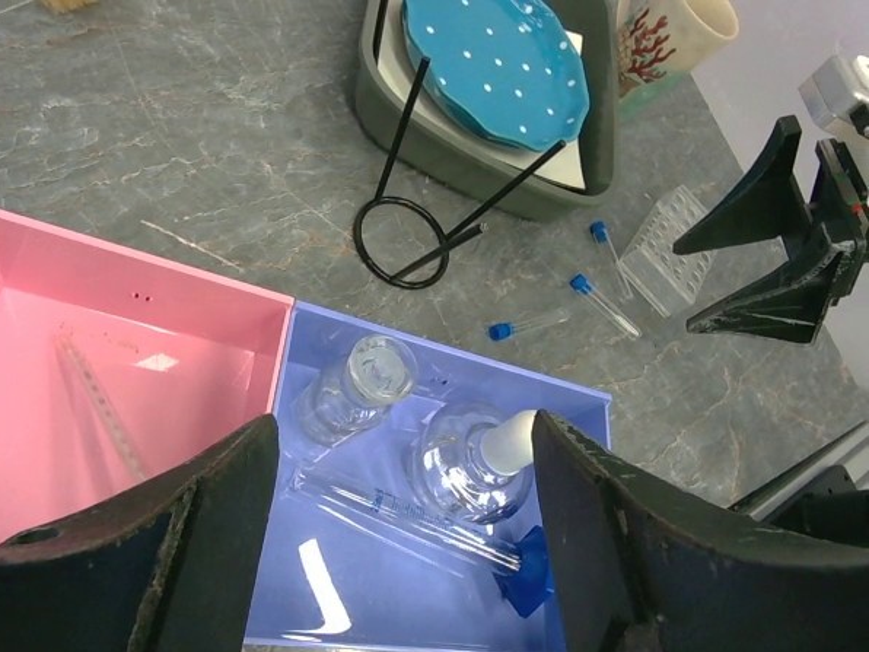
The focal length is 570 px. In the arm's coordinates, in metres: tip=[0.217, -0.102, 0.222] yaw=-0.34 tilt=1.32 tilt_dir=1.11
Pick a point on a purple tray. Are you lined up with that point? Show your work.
Purple tray: pixel (333, 587)
Spot straight below the gripper: (247, 522)
Gap right in the picture: about 0.053 m
Gap up in the picture: about -0.033 m
Picture right, in the arm's axes = (cos(yaw), sin(yaw)) = (cos(-0.34), sin(-0.34)) = (0.943, -0.333)
Picture up, in the arm's axes = (-sin(yaw), cos(yaw)) = (0.333, 0.943)
Move = gap right * picture right + gap up * picture up = 0.053 * (0.943, -0.333) + (-0.033) * (0.333, 0.943) = (0.039, -0.049) m
Goal = tip + move = (0.217, -0.102) + (0.039, -0.049) = (0.256, -0.151) m
Distance to move = sqrt(0.039^2 + (-0.049)^2) = 0.063 m
Lined up (within 0.02 m)? 0.063 >= 0.02, so no
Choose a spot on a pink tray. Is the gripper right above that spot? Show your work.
Pink tray: pixel (180, 343)
Spot straight below the gripper: (247, 522)
Gap right in the picture: about -0.051 m
Gap up in the picture: about 0.102 m
Picture right, in the arm's axes = (cos(yaw), sin(yaw)) = (cos(-0.34), sin(-0.34)) = (0.943, -0.333)
Picture up, in the arm's axes = (-sin(yaw), cos(yaw)) = (0.333, 0.943)
Move = gap right * picture right + gap up * picture up = -0.051 * (0.943, -0.333) + 0.102 * (0.333, 0.943) = (-0.014, 0.113) m
Goal = tip + move = (0.217, -0.102) + (-0.014, 0.113) = (0.203, 0.011) m
Distance to move = sqrt((-0.014)^2 + 0.113^2) = 0.114 m
Lined up (within 0.02 m)? 0.114 >= 0.02, so no
